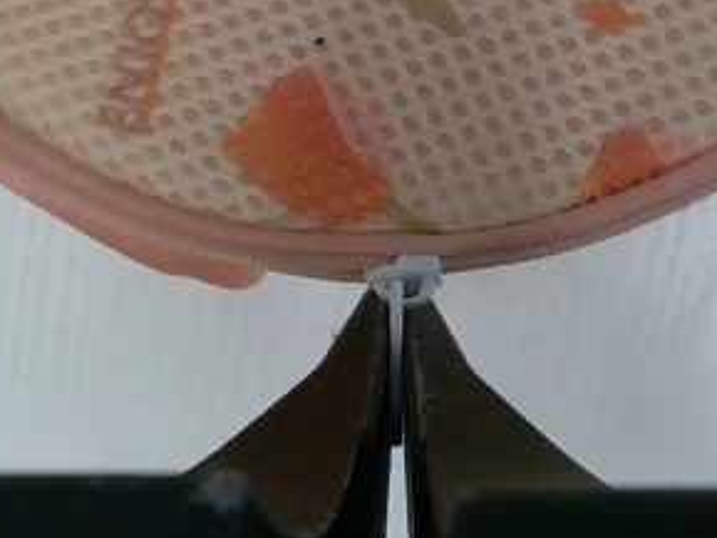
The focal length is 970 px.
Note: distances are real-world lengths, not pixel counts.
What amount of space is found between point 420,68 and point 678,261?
93 millimetres

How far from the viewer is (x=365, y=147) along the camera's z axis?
13.3 cm

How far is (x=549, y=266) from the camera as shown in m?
0.20

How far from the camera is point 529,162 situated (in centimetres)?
13.3

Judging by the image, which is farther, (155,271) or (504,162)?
(155,271)

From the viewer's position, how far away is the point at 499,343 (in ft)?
0.70

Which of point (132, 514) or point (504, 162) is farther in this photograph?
point (504, 162)

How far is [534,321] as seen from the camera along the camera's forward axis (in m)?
0.21

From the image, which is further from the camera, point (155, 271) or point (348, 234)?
point (155, 271)

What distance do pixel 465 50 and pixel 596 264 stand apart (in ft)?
0.28

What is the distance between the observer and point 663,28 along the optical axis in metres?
0.13

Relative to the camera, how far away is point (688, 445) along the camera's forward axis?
0.702 ft

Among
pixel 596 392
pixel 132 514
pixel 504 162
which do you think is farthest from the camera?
pixel 596 392

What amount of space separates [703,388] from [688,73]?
98mm

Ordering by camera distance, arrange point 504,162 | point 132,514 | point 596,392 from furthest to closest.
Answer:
point 596,392
point 504,162
point 132,514

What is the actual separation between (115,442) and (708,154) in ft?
0.52

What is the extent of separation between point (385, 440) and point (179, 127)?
63 mm

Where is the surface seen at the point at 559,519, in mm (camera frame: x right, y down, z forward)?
(7, 8, 33)

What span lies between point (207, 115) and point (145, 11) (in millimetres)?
18

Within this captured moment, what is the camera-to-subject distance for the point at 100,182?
136mm

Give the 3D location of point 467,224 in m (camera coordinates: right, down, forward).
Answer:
(0.015, -0.006, 0.133)

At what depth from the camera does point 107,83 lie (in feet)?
0.45

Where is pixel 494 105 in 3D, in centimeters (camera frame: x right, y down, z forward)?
(1.9, -2.3, 13.2)
